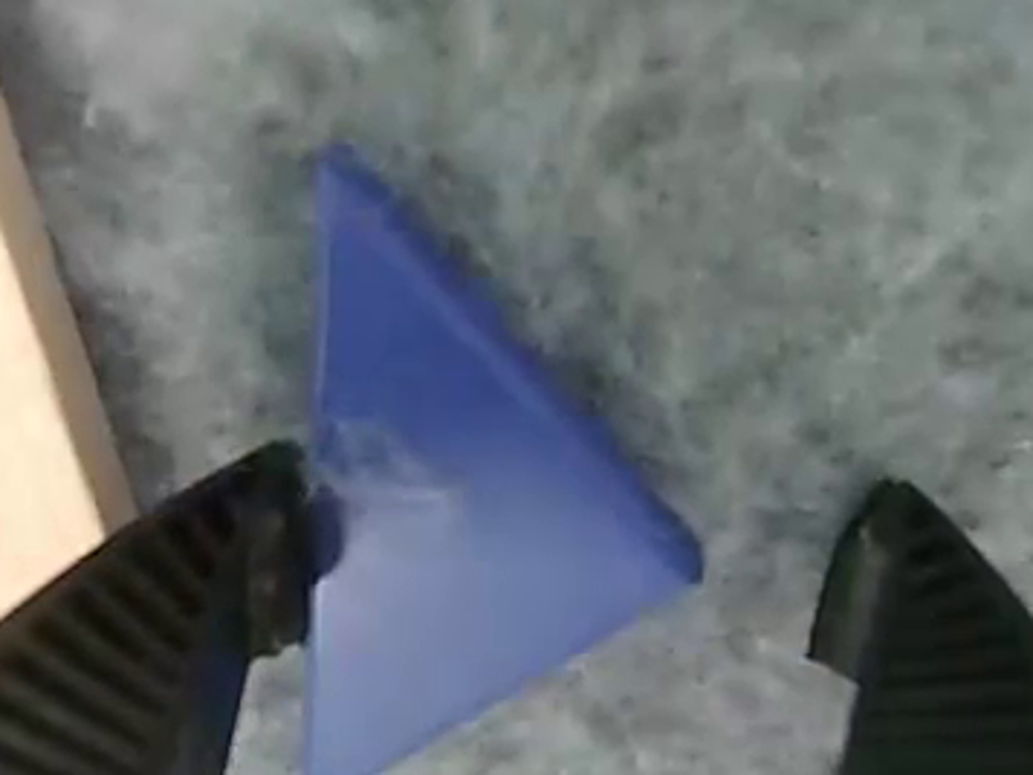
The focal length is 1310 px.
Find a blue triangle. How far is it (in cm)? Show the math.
Position in the image: (490, 536)
Edges: (319, 478), (643, 485)
Span in the image = sqrt((643 - 319)^2 + (485 - 478)^2) = 324 px
True span: about 3.0 cm
Depth = focal length * true span / span in the image = 1310 * 3.0 / 324 = 12.1 cm
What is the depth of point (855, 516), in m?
0.125
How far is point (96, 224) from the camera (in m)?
0.118
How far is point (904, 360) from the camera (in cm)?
12.0
